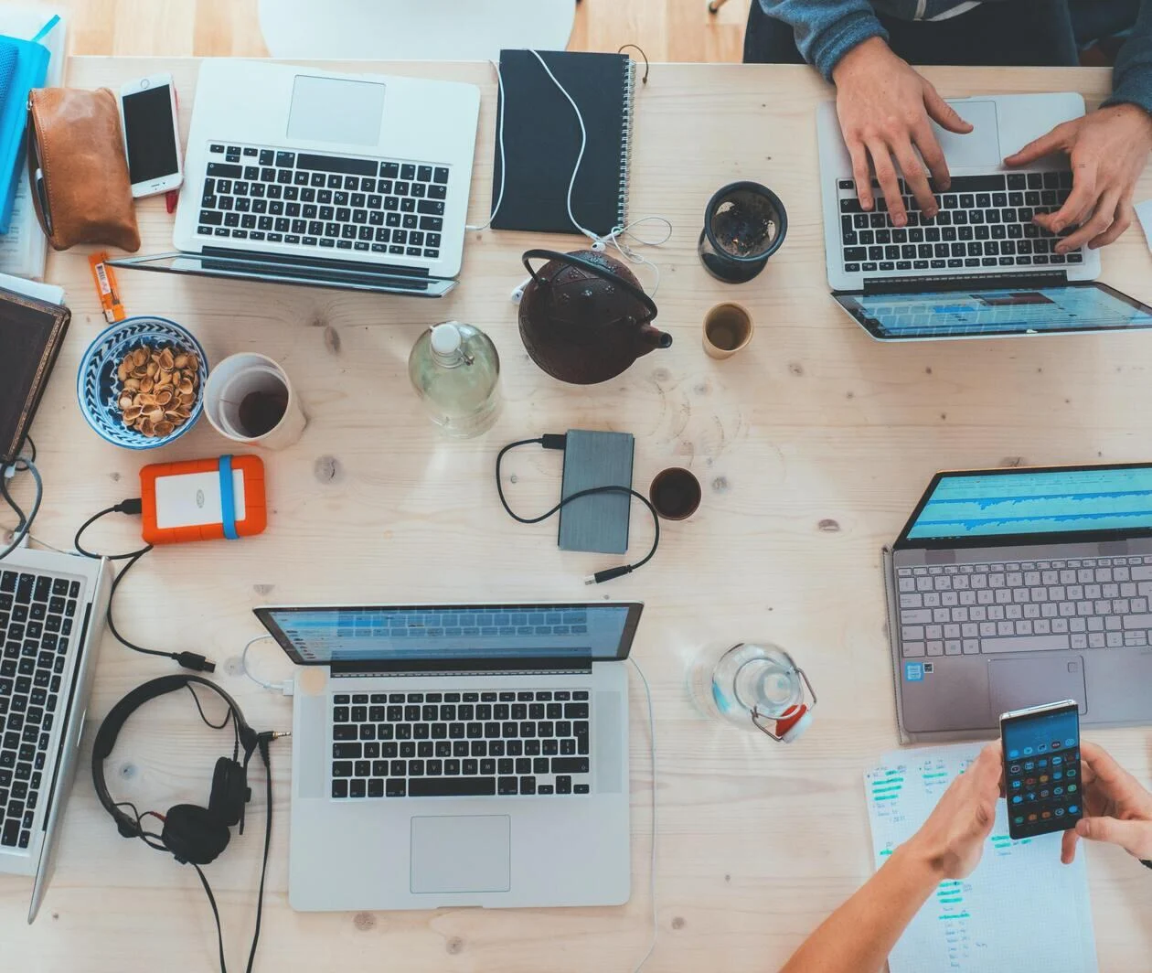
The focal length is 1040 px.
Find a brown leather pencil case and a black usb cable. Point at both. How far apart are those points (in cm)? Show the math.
Brown leather pencil case: pixel (80, 168), depth: about 112.1 cm
Black usb cable: pixel (131, 561), depth: about 114.2 cm
Difference in the image plane: about 42.8 cm
Depth difference = 114.2 - 112.1 = 2.1 cm
Total distance = sqrt(difference in the image plane^2 + depth difference^2) = sqrt(42.8^2 + 2.1^2) = 42.9 cm
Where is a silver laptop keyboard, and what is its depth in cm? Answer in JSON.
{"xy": [461, 743], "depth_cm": 110.3}
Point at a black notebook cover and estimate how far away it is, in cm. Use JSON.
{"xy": [561, 141], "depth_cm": 119.4}
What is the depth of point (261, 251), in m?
1.144
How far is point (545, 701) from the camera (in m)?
1.108
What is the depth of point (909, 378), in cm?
118.8
